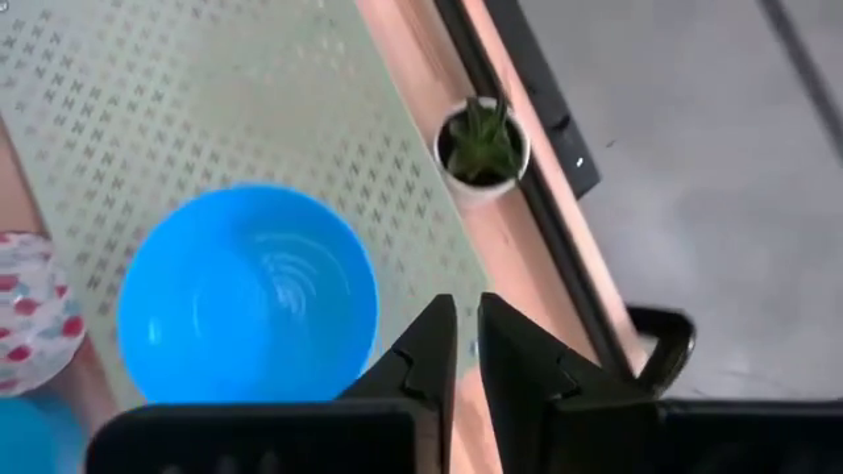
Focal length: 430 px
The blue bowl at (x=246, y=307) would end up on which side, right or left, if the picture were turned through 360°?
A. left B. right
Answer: A. left
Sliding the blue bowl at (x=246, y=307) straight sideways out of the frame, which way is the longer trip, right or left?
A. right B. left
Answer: A. right
